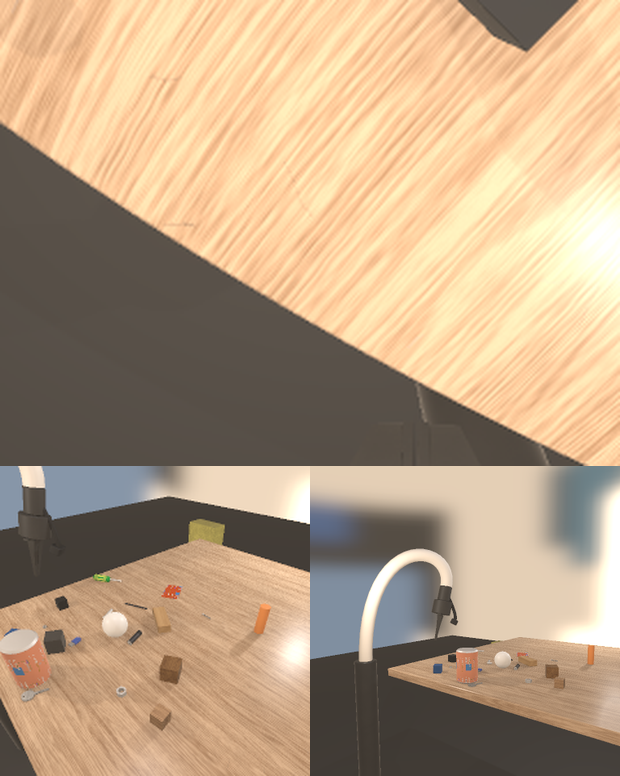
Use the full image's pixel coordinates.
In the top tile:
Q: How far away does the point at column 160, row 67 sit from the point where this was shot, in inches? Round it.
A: 6 in.
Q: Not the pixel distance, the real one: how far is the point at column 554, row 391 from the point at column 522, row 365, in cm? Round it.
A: 2 cm.
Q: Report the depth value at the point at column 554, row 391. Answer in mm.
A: 206 mm.
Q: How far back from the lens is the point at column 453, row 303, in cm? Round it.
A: 19 cm.
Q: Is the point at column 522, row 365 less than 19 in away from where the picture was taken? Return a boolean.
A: True
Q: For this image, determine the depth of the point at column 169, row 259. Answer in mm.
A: 1113 mm.
